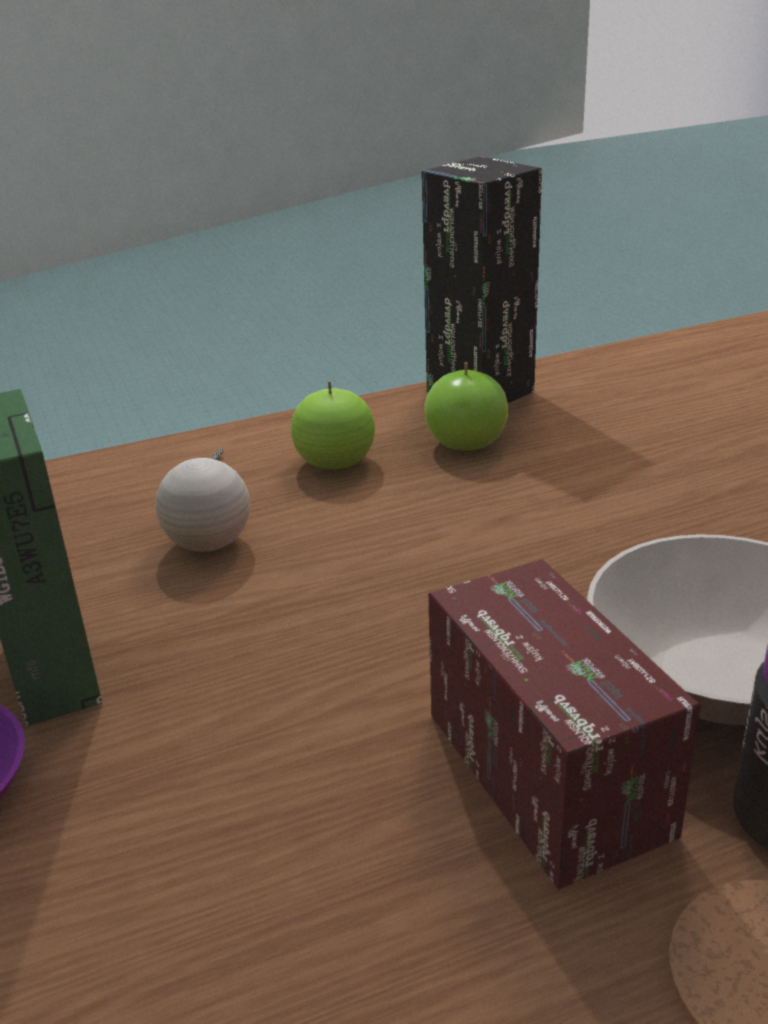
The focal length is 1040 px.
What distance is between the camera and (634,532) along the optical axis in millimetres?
724

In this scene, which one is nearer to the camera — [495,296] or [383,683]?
[383,683]

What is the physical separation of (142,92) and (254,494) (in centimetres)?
371.0

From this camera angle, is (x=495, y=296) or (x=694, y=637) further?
(x=495, y=296)

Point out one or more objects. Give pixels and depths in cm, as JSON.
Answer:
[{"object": "ball", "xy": [202, 504], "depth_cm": 68.6}]

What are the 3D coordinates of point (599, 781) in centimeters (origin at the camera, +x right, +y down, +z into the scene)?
(9.2, 11.5, 44.3)

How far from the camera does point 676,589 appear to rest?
2.062 ft

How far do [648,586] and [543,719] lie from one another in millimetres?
207

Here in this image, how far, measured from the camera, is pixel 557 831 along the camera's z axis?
453mm

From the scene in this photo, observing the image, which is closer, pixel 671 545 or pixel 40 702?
pixel 40 702

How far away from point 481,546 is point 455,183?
0.30m

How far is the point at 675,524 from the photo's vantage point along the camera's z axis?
2.397 ft

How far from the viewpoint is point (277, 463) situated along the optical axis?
83.5 cm

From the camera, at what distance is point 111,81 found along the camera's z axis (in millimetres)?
3928

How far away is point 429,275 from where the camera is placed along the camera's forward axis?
0.88 meters

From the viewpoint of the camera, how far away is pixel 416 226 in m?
4.33

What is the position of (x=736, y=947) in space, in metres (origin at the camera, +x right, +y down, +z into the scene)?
(0.148, 0.183, 0.436)

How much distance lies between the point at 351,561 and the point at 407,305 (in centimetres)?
289.4
